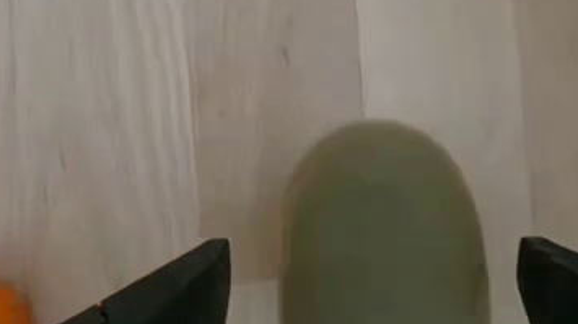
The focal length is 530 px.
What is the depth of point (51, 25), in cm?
14.3
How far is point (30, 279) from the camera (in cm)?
14.0
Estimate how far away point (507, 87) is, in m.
0.15
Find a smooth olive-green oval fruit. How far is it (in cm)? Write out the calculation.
Pixel: (386, 282)
Opposite edges: (282, 284), (487, 284)
Apparent span = 487 - 282 = 205 px
Real span ≈ 5.7 cm
Distance from the camera = focal length × real span / apparent span = 530 × 5.7 / 205 = 14.7 cm
